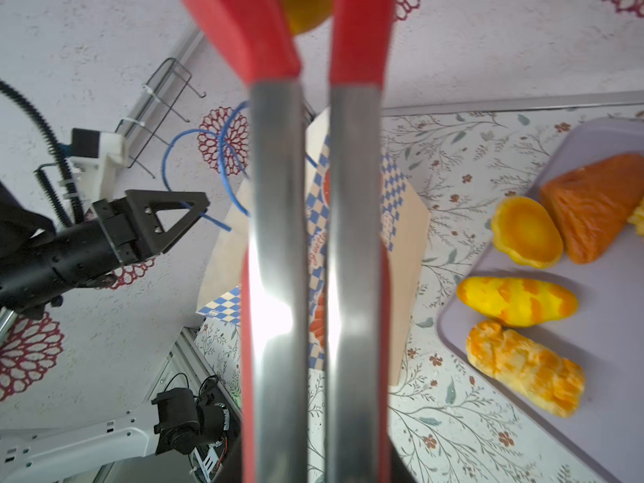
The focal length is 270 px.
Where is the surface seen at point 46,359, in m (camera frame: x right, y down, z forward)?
(-0.611, 0.245, 0.587)

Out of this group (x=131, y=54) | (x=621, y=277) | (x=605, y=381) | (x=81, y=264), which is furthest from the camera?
(x=131, y=54)

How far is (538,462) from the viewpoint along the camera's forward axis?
0.309m

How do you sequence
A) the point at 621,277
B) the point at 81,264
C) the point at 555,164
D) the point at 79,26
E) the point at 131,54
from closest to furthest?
the point at 81,264 < the point at 621,277 < the point at 555,164 < the point at 79,26 < the point at 131,54

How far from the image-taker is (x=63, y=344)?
60.2 cm

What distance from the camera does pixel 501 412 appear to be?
34.1 cm

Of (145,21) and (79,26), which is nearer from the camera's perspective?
(79,26)

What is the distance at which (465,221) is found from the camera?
1.503ft

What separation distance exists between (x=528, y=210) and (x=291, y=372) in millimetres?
419

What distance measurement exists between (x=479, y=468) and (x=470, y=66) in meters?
0.598

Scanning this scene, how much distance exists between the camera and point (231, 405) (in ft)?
1.885

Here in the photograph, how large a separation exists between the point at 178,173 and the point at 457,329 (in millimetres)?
688

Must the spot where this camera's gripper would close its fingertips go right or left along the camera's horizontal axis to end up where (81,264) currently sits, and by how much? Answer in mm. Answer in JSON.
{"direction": "left", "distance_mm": 237}

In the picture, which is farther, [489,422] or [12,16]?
[12,16]

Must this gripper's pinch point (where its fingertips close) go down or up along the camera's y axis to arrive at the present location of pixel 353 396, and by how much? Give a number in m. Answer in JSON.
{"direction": "up", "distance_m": 0.022}

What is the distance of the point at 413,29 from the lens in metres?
0.500

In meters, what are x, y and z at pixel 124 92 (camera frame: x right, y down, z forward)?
(-0.426, -0.300, 0.563)

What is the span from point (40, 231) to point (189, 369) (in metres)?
0.550

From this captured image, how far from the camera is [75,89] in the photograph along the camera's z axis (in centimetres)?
51.1

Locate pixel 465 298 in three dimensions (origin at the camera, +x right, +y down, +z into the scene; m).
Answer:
(0.200, 0.074, 0.385)

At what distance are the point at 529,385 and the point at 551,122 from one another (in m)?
0.388

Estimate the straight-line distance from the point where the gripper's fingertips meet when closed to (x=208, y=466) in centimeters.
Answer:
62.9

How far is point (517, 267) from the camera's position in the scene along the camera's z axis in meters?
0.387

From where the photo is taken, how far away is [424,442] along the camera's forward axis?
1.217 ft

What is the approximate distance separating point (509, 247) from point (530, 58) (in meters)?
0.324

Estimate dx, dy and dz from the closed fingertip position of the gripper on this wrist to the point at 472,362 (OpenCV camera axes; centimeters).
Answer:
(19.2, 9.3, 25.1)

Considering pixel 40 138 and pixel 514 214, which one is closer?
pixel 514 214
